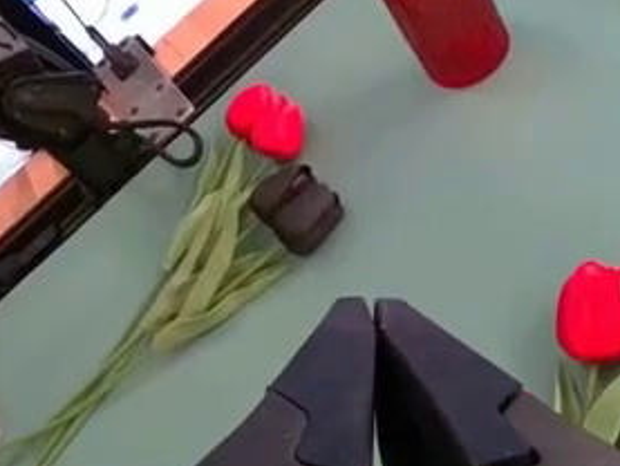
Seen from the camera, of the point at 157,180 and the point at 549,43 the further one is the point at 157,180.
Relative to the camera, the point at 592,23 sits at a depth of 44.8 cm.
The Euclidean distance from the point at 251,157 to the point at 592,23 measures 24.8 cm.
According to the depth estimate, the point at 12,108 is 51.1 cm from the camera.
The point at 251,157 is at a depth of 53.6 cm.
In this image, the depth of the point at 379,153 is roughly 48.2 cm.
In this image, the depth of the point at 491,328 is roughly 37.5 cm.
